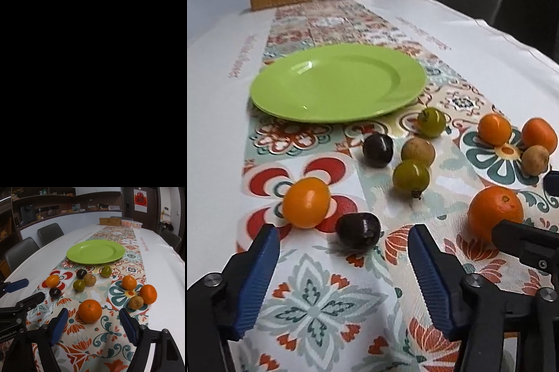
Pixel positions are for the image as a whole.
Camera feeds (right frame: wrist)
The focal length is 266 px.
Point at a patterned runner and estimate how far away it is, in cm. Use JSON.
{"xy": [329, 300], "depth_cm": 14.3}
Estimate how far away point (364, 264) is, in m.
0.159
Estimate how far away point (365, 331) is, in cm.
12.7
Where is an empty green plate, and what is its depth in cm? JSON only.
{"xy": [338, 83], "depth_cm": 32.7}
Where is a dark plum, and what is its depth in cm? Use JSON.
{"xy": [358, 230], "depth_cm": 15.6}
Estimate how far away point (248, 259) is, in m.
0.088
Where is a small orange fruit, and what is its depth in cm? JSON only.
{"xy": [306, 203], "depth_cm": 17.0}
